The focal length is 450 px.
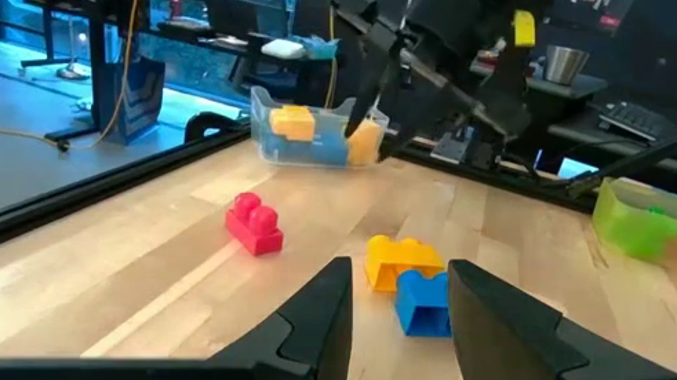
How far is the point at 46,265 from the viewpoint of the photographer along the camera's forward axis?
0.36m

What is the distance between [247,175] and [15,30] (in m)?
4.16

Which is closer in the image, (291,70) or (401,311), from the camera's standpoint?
(401,311)

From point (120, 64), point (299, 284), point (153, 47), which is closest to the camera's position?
point (299, 284)

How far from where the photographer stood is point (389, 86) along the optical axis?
36.9cm

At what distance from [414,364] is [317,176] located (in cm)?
35.1

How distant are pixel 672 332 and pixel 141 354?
488mm

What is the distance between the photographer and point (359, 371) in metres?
0.32

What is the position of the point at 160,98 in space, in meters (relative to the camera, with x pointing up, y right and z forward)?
(0.623, -1.210, 3.076)

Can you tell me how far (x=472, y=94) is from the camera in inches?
13.26

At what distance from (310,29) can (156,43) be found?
3.515ft

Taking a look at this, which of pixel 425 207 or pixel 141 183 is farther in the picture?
pixel 425 207

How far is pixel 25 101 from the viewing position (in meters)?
3.12

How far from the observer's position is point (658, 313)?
1.512ft

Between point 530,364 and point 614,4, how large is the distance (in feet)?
4.87

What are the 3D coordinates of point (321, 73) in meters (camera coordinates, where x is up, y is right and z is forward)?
(0.635, -0.090, 2.460)

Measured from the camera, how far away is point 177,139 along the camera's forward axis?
300.9cm

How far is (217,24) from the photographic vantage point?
2.39 m

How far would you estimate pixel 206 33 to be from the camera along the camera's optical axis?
2286mm

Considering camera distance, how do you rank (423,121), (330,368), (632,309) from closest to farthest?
1. (330,368)
2. (423,121)
3. (632,309)

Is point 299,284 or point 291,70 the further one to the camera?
point 291,70

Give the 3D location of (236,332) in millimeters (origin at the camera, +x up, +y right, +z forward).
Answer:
(-106, -76, 330)

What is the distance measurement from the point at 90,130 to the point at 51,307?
9.445 ft
